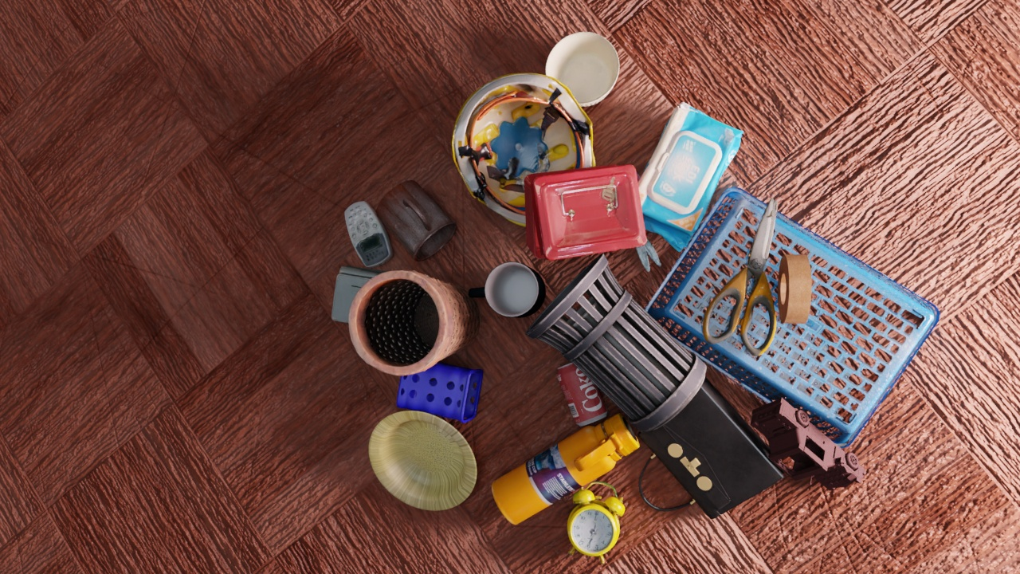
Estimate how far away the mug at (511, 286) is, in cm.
115.9
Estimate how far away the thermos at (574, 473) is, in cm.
112.4
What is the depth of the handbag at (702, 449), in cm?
111.4
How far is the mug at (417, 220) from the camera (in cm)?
118.3
